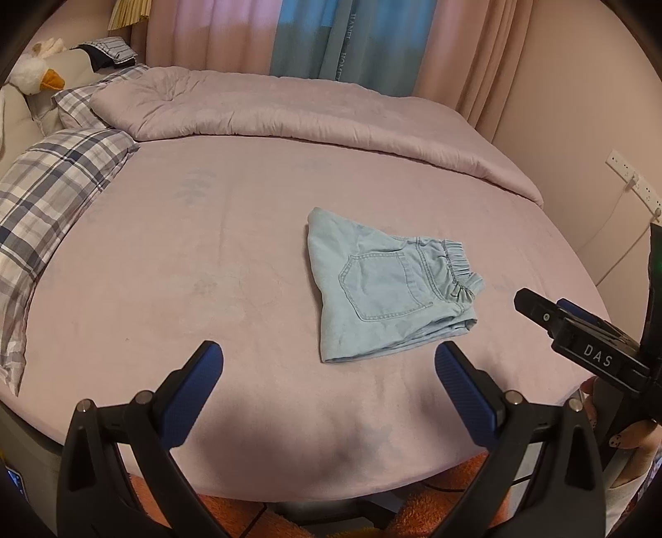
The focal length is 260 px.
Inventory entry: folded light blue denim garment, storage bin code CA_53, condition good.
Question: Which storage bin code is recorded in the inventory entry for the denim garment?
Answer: The recorded storage bin code is CA_53.

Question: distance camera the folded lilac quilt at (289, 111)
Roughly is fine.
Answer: around 0.63 m

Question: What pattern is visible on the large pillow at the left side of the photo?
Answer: A plaid pattern

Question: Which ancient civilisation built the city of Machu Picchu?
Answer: Machu Picchu was built by the Inca civilisation.

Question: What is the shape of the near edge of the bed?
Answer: Curved and rounded

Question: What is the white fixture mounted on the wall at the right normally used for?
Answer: It is normally used to supply electrical power to devices that are plugged into it.

